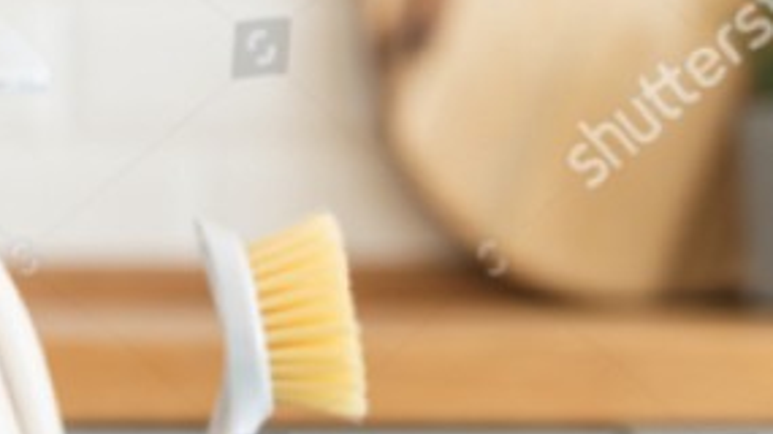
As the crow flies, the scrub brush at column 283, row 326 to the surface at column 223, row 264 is 0.05 meters.
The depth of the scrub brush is 1.24 meters.
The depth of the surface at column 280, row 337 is 1.24 meters.
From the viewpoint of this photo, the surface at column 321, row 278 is 1.25 meters away.
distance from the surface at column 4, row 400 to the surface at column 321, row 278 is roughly 0.11 meters
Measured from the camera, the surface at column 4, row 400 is 1.25 meters away.
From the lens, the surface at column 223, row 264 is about 1.20 meters away.
